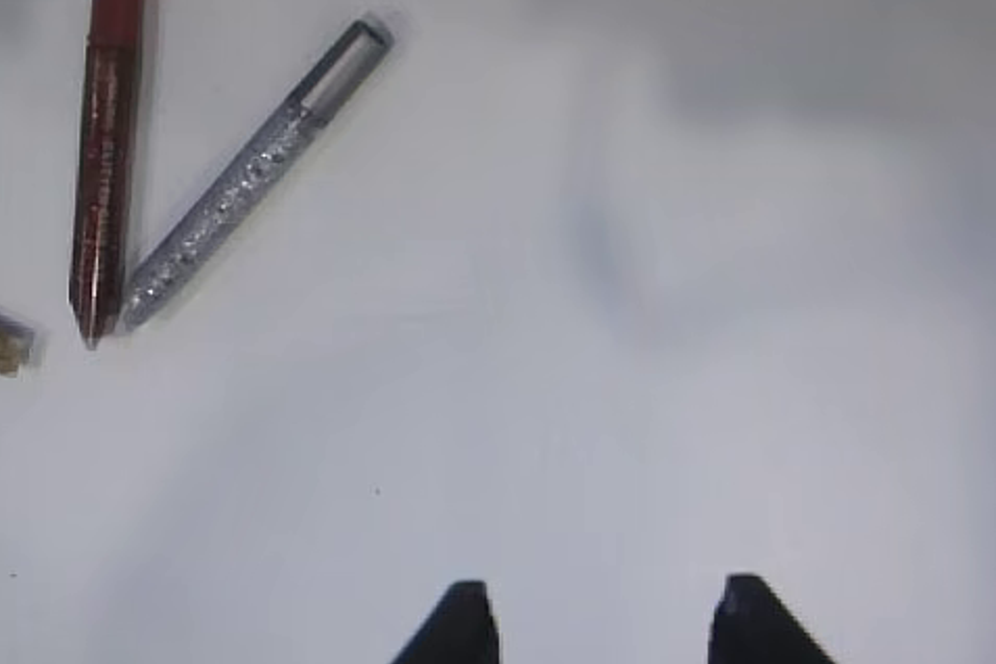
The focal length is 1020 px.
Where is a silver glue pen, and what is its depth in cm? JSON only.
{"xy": [282, 138], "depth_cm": 31.5}
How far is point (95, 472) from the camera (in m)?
0.365
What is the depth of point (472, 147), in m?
0.315
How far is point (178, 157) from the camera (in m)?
0.337
